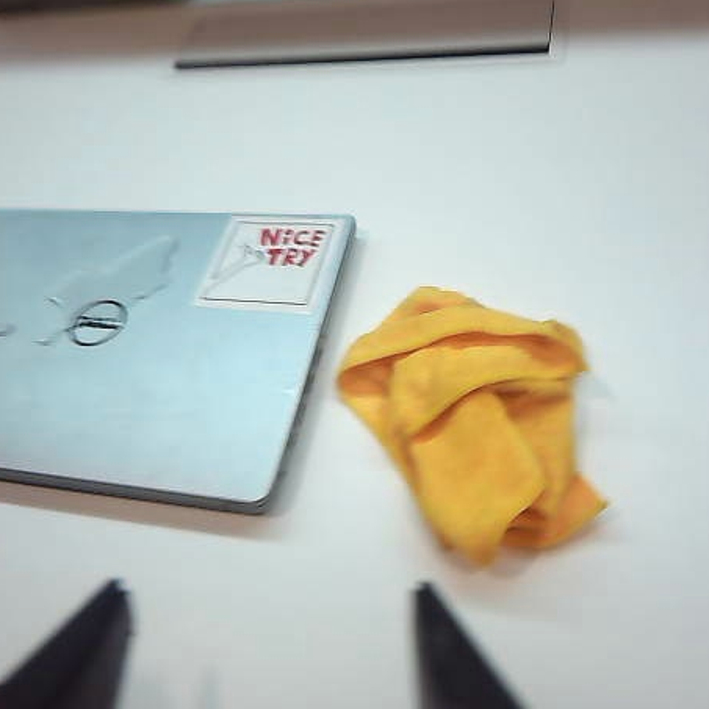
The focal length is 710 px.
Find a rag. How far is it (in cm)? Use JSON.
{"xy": [479, 421], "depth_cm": 37.6}
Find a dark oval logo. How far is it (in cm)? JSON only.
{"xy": [99, 323], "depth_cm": 49.5}
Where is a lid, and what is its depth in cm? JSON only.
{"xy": [66, 382], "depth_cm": 46.7}
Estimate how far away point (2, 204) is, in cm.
64.1
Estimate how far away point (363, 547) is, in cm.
38.0
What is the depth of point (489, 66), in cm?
63.0
